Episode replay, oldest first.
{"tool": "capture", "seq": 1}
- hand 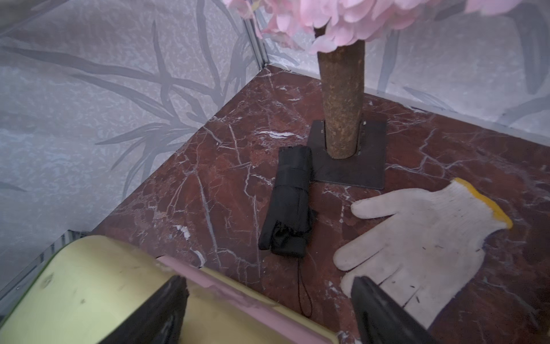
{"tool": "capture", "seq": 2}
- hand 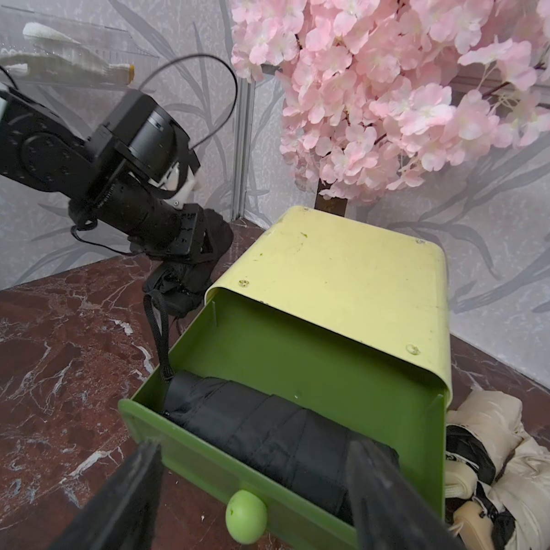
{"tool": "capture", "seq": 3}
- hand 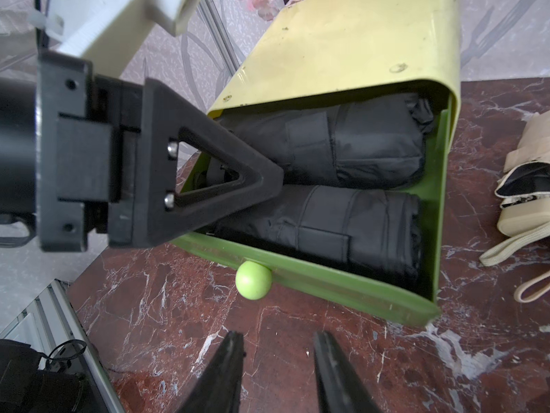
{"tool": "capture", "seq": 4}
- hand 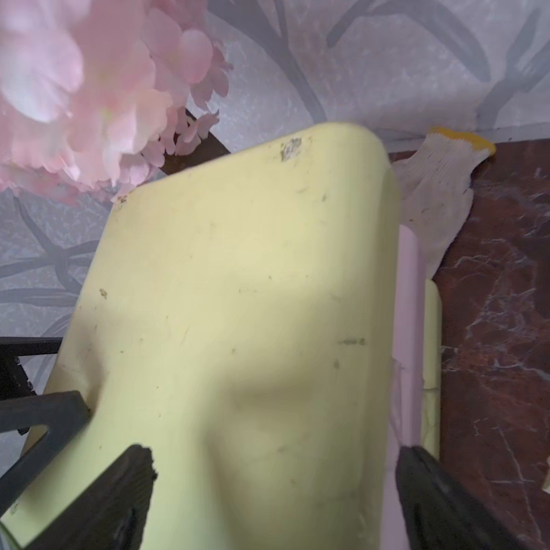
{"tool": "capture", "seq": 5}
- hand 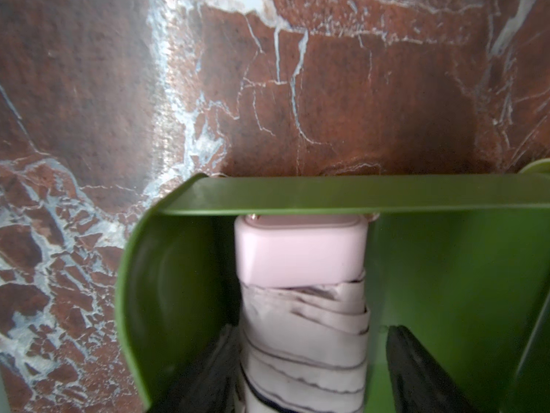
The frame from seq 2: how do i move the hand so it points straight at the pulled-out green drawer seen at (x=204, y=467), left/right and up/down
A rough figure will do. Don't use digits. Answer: Left one inch and down three inches
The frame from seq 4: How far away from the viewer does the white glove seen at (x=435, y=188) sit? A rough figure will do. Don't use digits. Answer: Thirteen inches
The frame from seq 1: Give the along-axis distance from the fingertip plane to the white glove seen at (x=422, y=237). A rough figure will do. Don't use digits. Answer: Five inches
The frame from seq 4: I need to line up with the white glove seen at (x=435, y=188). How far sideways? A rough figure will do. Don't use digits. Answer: Right seven inches
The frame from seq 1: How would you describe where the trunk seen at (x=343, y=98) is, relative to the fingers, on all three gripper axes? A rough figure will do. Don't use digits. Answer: Right four inches, up two inches and forward eight inches
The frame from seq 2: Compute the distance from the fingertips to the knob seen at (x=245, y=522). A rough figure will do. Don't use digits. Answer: Four inches
